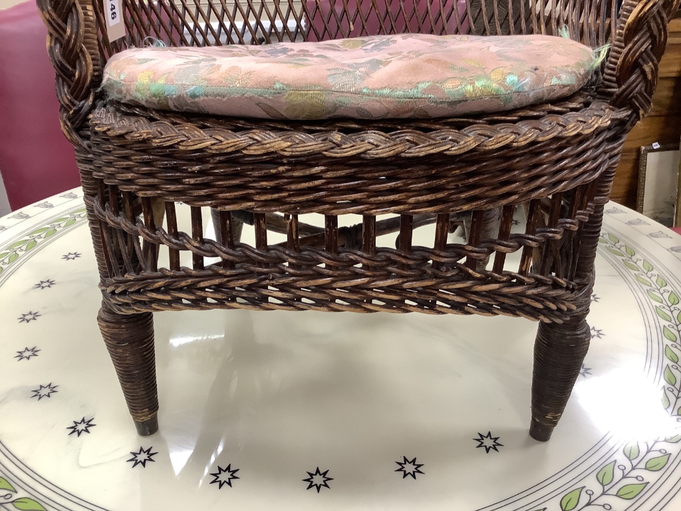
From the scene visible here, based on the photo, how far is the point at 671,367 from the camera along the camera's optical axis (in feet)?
2.67

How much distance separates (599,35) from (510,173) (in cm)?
33

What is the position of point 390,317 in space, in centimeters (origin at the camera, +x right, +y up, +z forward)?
(9, -11, 97)

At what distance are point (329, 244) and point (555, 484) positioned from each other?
1.36 ft

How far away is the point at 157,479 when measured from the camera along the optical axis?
644 mm

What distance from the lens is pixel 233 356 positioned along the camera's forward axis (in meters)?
0.87

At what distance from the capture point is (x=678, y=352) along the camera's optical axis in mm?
844

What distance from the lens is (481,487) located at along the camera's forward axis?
2.07 feet

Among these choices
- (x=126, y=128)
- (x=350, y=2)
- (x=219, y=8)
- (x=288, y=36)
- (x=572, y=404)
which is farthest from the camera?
(x=219, y=8)

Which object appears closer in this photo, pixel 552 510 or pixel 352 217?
pixel 552 510

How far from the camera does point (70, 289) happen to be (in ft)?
3.46

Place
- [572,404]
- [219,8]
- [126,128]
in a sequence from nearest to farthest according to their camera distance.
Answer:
[126,128], [572,404], [219,8]

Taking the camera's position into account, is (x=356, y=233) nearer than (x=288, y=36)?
Yes

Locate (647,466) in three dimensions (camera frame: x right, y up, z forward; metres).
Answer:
(0.38, -0.26, 0.65)

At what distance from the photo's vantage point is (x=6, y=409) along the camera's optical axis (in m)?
0.75

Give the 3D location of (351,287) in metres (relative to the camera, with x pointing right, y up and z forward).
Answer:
(0.01, -0.03, 0.52)

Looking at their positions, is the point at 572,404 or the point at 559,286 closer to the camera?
the point at 559,286

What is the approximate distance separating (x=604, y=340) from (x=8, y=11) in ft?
5.00

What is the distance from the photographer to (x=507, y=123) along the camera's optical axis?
19.2 inches

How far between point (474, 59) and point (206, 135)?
27 centimetres

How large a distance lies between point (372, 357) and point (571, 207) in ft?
1.41

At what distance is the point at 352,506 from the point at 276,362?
0.29 m

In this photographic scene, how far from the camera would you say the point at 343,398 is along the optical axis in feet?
2.54
